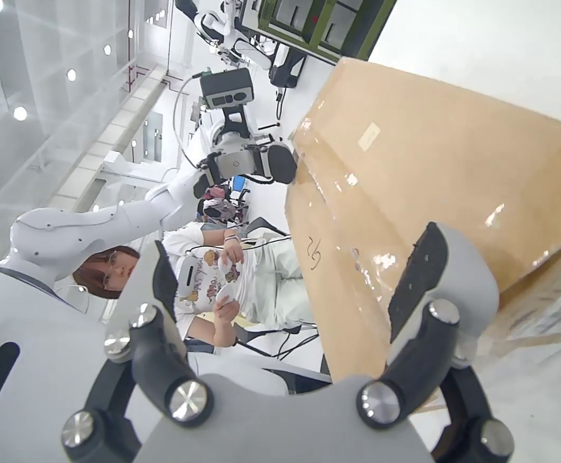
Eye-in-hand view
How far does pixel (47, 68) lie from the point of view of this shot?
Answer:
approximately 383.6 cm
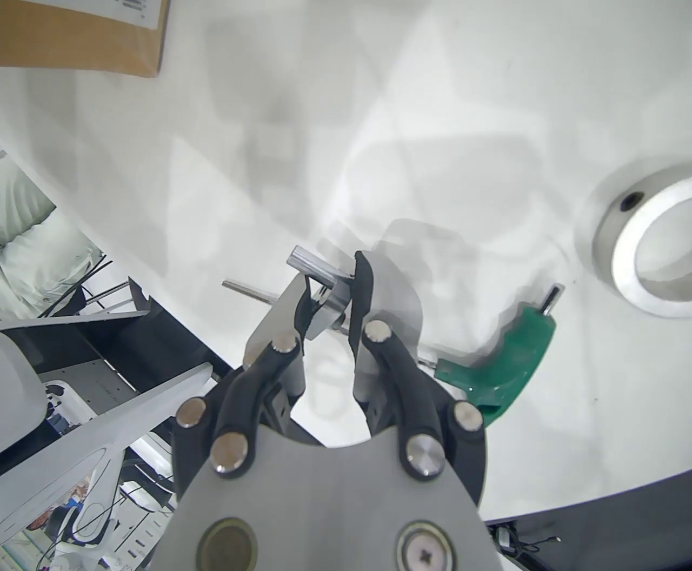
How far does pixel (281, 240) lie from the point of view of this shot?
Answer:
approximately 14.9 cm
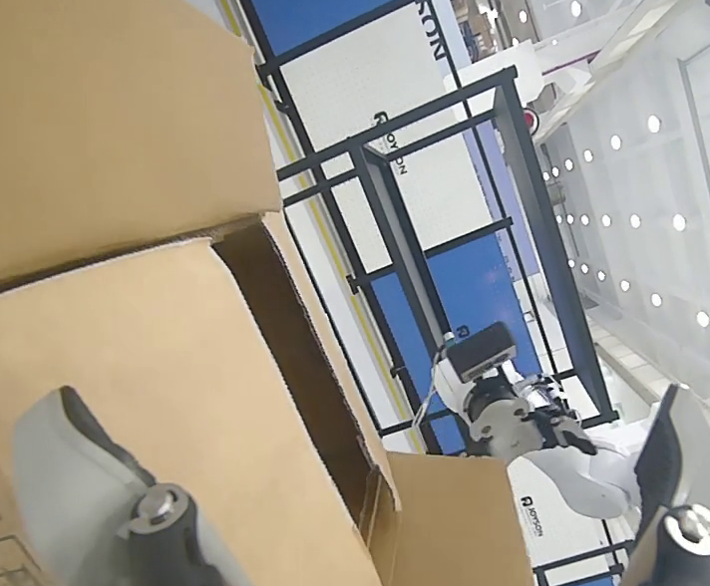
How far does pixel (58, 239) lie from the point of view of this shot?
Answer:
approximately 17.1 cm
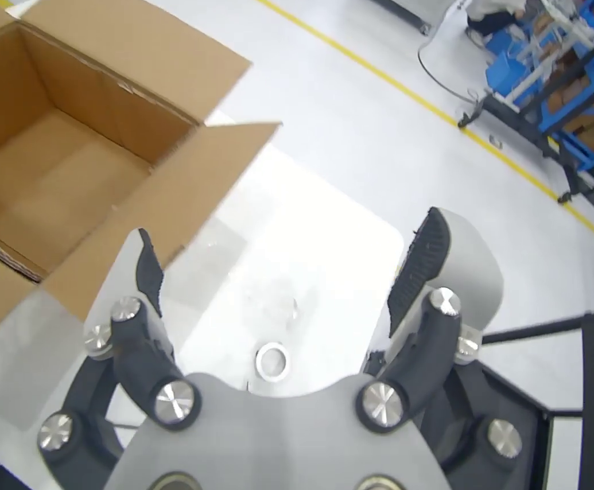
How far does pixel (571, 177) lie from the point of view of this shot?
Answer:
approximately 208.5 cm
